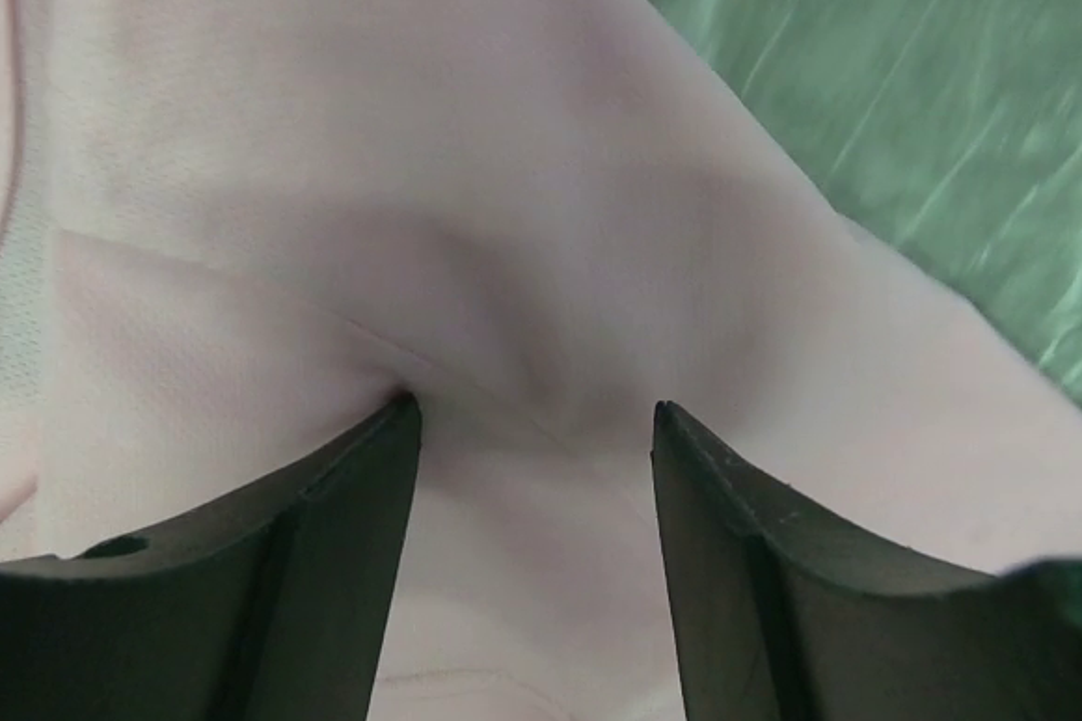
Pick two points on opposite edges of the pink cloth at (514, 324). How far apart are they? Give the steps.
Physical size ≈ 21.1 cm
Opposite edges: (25, 324), (986, 324)
Size in the image = 986 - 25 = 961 px
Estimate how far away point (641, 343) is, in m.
0.155
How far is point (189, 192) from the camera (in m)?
0.120
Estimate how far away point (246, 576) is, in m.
0.074
